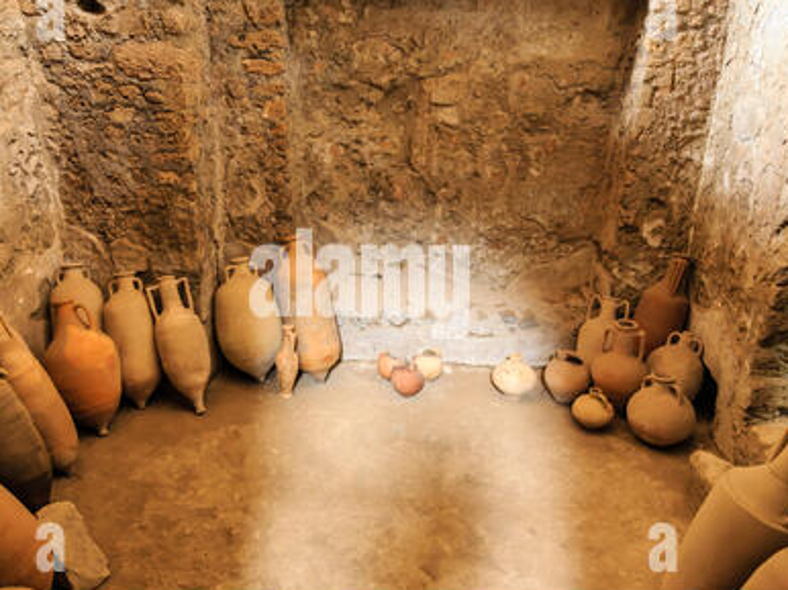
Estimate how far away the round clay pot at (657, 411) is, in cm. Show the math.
Endpoints: (660, 376), (660, 448)
True size ≈ 30.0 cm
Apparent size = 448 − 376 = 72 px
Focal length ≈ 540 px
Depth = focal length × true size ÷ apparent size = 540 × 30.0 ÷ 72 = 225.0 cm
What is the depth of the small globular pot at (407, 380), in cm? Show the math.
Endpoints: (389, 380), (424, 380)
True size ≈ 17.4 cm
Apparent size = 424 − 389 = 35 px
Depth = focal length × true size ÷ apparent size = 540 × 17.4 ÷ 35 = 268.5 cm
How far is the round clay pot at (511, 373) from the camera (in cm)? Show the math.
Endpoints: (489, 375), (538, 375)
True size ≈ 23.9 cm
Apparent size = 538 − 489 = 49 px
Depth = focal length × true size ÷ apparent size = 540 × 23.9 ÷ 49 = 263.4 cm
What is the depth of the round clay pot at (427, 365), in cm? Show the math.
Endpoints: (429, 349), (429, 381)
True size ≈ 16.7 cm
Apparent size = 381 − 349 = 32 px
Depth = focal length × true size ÷ apparent size = 540 × 16.7 ÷ 32 = 281.8 cm
